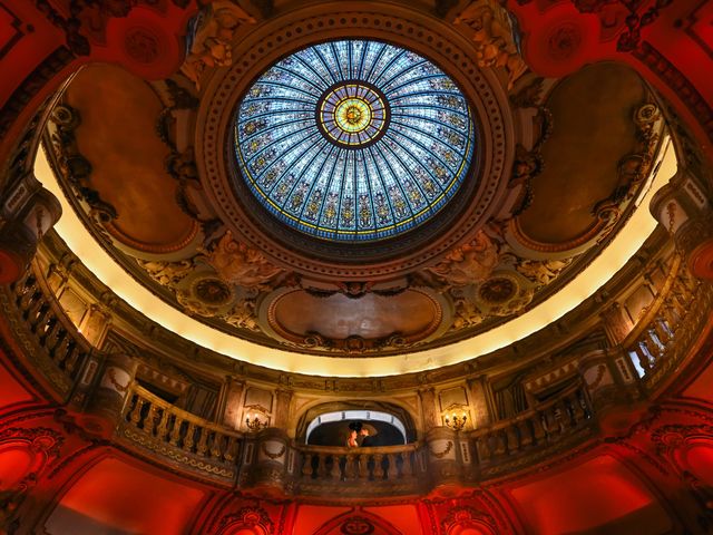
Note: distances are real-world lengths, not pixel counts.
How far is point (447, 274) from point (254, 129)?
20.6 feet

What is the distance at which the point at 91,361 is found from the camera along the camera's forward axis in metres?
10.2

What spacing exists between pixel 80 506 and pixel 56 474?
4.00 feet

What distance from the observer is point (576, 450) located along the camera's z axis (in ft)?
33.9

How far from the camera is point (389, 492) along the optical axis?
38.8ft

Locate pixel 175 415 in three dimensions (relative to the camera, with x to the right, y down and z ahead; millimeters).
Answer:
(-4071, 3319, 11609)

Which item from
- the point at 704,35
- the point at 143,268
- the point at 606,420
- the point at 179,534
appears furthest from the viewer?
the point at 143,268

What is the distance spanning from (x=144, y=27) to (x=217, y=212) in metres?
7.09

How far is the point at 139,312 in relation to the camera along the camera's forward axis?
43.0 ft

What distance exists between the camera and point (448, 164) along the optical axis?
13672mm

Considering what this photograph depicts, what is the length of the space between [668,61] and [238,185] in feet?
30.2

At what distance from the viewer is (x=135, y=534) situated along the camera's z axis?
11273mm

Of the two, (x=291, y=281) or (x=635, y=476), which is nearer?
(x=635, y=476)

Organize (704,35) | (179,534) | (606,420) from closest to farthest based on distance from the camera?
(704,35) → (606,420) → (179,534)

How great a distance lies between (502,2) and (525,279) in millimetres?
9339

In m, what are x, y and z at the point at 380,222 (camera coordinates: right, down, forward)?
(0.68, -1.28, 14.67)

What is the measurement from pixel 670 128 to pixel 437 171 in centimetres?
669

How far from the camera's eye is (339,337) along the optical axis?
15.7 metres

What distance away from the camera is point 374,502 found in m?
11.9

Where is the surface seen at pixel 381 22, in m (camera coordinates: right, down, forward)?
(0.48, -4.66, 9.84)

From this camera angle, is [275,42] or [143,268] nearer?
[275,42]

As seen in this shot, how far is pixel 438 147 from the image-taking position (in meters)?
13.8

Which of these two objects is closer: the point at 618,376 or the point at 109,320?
the point at 618,376
